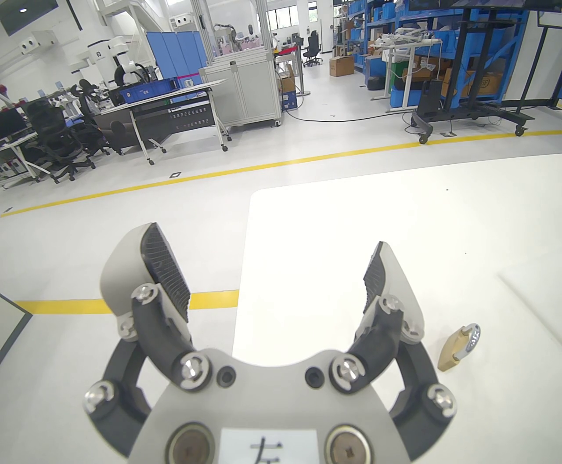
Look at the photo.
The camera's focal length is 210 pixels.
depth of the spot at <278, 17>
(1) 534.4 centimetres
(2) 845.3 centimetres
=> (1) 534.4 centimetres
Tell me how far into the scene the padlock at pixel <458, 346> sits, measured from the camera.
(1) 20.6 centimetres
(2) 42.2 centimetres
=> (1) 20.6 centimetres
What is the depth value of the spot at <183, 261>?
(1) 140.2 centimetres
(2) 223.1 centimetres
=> (1) 140.2 centimetres
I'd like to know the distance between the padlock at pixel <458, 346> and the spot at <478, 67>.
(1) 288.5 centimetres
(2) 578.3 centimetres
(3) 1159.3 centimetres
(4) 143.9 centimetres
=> (1) 288.5 centimetres
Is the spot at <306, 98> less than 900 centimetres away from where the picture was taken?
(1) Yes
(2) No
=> (1) Yes
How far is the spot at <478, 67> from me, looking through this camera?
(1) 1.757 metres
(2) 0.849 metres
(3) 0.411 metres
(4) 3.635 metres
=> (1) 1.757 metres
